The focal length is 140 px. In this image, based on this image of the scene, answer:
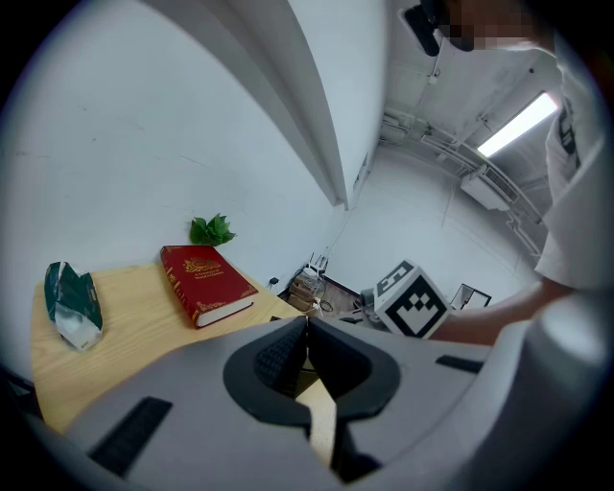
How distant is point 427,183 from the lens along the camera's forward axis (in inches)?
88.59

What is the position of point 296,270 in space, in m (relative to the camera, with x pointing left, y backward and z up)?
(0.141, -1.934, -0.346)

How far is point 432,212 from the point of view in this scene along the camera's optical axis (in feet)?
7.38

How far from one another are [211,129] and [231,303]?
0.48 metres

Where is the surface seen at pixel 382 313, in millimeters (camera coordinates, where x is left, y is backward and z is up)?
(-73, -124, -66)

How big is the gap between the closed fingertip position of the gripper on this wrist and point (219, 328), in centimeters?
29.1

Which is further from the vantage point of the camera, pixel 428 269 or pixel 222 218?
pixel 428 269

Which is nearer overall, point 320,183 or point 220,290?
point 220,290

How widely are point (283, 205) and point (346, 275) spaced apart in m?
2.20

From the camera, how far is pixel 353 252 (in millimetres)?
2667

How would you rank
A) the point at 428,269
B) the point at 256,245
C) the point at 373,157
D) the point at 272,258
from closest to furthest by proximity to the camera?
the point at 256,245, the point at 272,258, the point at 428,269, the point at 373,157

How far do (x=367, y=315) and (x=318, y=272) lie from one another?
1.78 meters

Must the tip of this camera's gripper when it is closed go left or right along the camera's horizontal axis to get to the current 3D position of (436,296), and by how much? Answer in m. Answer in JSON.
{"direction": "right", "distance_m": 0.123}

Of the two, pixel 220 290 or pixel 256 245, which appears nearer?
pixel 220 290

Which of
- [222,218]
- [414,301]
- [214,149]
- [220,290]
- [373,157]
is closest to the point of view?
[414,301]

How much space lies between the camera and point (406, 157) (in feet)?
7.69

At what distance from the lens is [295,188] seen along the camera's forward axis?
0.91 metres

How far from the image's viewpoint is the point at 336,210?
90.14 inches

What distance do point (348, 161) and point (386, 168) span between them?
79.27 inches

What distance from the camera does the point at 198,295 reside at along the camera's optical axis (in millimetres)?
265

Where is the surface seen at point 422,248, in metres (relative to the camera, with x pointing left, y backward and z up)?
(-2.175, -2.315, -0.065)

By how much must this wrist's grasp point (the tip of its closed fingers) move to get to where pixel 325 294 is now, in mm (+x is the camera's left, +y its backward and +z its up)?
(-316, -2356, -822)

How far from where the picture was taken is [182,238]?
0.39 metres

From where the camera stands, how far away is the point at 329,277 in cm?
279.3

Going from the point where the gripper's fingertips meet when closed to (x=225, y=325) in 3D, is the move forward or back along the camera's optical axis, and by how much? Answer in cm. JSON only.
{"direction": "forward", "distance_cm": 17.5}

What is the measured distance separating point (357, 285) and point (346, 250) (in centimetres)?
70.3

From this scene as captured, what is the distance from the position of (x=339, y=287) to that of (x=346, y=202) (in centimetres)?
163.4
